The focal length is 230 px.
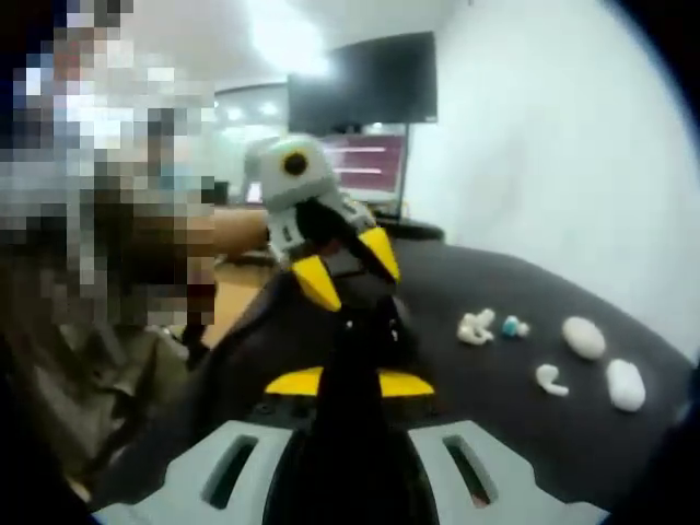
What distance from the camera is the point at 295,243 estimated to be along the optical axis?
18.5 centimetres

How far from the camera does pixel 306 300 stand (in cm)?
22.3

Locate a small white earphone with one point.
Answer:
(550, 380)

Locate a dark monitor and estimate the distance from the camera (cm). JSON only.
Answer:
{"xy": [366, 81], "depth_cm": 62.0}

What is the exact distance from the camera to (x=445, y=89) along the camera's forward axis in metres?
1.078

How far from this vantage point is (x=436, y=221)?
1403 millimetres

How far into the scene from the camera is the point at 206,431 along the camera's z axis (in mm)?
70

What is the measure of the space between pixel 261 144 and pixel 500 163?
0.924 metres

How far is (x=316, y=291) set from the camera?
0.149 metres

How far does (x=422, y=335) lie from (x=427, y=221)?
1518 mm

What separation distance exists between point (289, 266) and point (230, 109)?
338.1cm

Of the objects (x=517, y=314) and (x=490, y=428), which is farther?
(x=517, y=314)

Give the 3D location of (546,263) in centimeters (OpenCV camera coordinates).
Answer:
(60.3, -0.3, 52.5)

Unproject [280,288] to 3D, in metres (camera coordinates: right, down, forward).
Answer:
(-0.076, 0.026, 0.245)

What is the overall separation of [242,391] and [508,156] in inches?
39.69

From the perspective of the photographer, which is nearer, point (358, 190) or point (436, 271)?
point (436, 271)

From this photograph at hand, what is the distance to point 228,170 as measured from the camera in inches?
95.58

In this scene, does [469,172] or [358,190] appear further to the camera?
[469,172]

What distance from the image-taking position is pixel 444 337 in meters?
0.175
